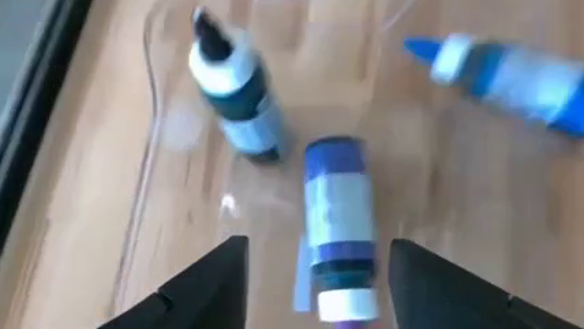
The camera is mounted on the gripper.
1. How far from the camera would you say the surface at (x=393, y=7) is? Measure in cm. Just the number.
31.8
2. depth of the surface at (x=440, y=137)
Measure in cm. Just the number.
27.3
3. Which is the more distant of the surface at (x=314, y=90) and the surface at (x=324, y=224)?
surface at (x=314, y=90)
